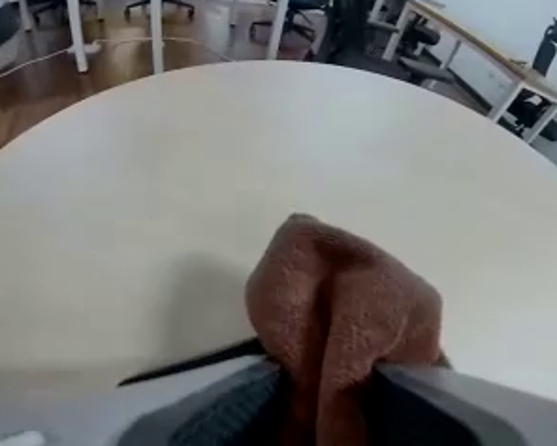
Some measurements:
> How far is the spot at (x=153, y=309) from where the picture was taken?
Roughly 15.0 cm from the viewpoint.
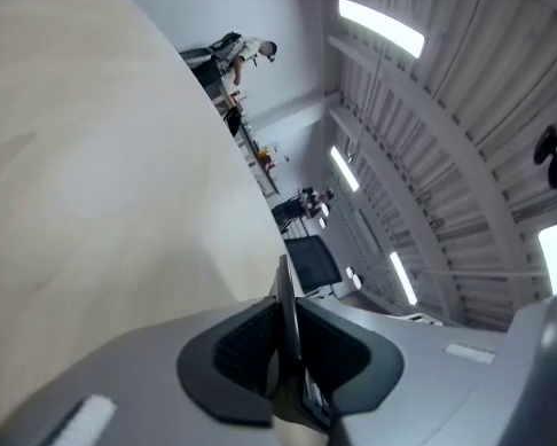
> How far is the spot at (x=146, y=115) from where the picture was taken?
Roughly 14.2 cm from the viewpoint.
